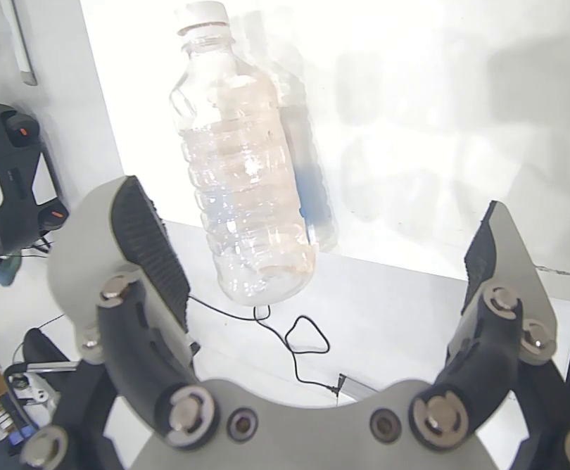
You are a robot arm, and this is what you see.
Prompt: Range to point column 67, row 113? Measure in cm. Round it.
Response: about 143 cm

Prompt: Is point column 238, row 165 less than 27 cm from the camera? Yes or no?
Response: yes

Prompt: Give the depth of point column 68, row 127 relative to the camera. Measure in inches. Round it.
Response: about 58 in

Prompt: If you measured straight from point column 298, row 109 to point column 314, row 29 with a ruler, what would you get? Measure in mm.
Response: about 50 mm

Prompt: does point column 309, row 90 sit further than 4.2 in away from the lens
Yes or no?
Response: yes

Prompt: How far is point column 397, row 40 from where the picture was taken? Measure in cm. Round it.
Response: about 16 cm

